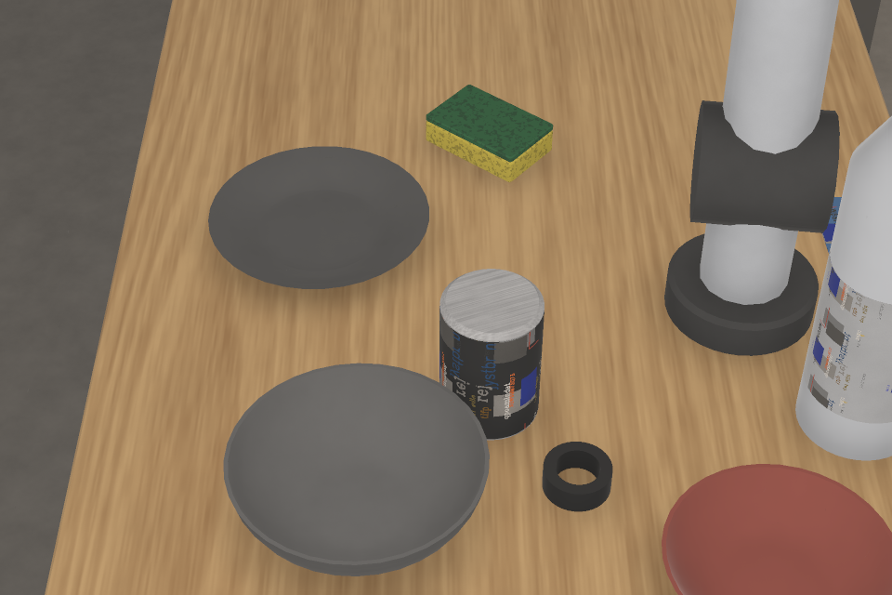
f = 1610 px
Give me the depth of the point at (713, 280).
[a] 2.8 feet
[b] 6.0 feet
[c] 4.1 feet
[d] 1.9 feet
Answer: [c] 4.1 feet
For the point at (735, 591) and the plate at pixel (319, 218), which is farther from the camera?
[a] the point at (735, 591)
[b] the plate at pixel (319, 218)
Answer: [b] the plate at pixel (319, 218)
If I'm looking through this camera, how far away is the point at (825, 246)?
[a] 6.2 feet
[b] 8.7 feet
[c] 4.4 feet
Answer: [c] 4.4 feet
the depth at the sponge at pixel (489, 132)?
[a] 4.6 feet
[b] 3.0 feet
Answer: [a] 4.6 feet
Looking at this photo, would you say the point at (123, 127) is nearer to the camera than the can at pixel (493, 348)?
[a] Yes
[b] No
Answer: [b] No
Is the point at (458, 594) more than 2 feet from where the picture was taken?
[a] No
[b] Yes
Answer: [b] Yes
